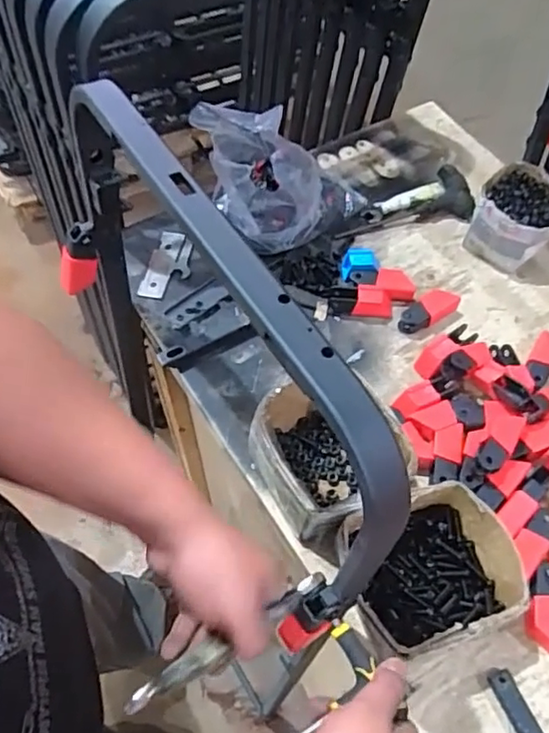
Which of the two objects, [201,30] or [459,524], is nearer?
[459,524]

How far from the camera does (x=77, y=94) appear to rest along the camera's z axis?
1.820ft

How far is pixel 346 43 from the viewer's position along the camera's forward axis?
3.439 feet

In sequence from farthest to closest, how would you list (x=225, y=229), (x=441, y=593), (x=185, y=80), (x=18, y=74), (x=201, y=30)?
(x=185, y=80) → (x=201, y=30) → (x=18, y=74) → (x=441, y=593) → (x=225, y=229)

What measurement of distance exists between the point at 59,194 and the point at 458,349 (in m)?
0.657

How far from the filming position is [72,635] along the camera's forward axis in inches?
17.07

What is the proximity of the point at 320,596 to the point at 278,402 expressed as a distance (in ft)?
0.824

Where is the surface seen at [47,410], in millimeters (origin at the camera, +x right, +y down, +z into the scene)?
(-140, 28, 376)

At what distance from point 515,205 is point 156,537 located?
0.703 meters

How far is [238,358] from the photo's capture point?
78.3cm

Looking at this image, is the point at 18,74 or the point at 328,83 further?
the point at 328,83

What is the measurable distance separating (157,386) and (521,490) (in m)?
0.537

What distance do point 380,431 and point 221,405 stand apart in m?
0.395

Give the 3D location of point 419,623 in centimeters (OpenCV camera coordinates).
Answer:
(13.8, 24.5, 56.0)

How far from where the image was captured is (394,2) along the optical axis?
3.010 feet

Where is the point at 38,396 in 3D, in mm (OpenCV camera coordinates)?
(-145, 19, 375)

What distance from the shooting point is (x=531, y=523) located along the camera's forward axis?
65.7cm

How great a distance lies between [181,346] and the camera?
0.777 metres

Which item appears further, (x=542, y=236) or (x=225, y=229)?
(x=542, y=236)

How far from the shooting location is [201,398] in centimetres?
75.2

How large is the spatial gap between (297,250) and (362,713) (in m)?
0.629

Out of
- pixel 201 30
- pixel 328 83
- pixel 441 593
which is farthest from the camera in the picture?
pixel 201 30

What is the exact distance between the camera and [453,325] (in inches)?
32.03
